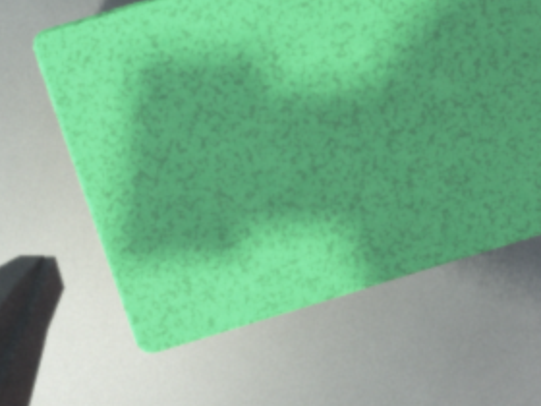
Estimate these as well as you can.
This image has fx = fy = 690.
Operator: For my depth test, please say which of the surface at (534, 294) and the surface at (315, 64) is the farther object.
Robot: The surface at (534, 294)
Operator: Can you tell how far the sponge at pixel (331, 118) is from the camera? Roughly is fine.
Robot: About 6 inches
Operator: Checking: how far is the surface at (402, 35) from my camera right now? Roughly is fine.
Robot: About 6 inches
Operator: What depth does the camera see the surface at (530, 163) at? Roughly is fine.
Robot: About 6 inches
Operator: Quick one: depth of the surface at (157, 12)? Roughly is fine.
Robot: About 6 inches
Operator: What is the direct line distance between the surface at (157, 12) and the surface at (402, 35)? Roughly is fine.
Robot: About 2 inches
